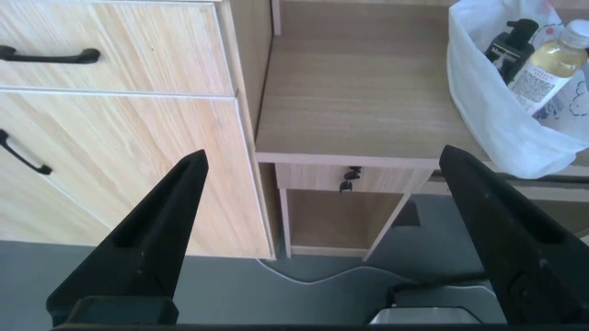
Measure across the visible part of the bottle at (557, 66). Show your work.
Real size: about 5.9 cm
Opposite edges: (539, 48), (569, 78)
Apparent size = sqrt((569 - 539)^2 + (78 - 48)^2) = 42 px
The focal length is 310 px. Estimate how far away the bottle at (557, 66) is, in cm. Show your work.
Distance = focal length * real size / apparent size = 310 * 5.9 / 42 = 43.5 cm
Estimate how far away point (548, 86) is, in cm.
44.2
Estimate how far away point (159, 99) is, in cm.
42.3
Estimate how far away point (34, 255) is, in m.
1.173
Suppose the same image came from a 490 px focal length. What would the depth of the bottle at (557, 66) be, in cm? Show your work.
Distance = focal length * real size / apparent size = 490 * 5.9 / 42 = 68.8 cm
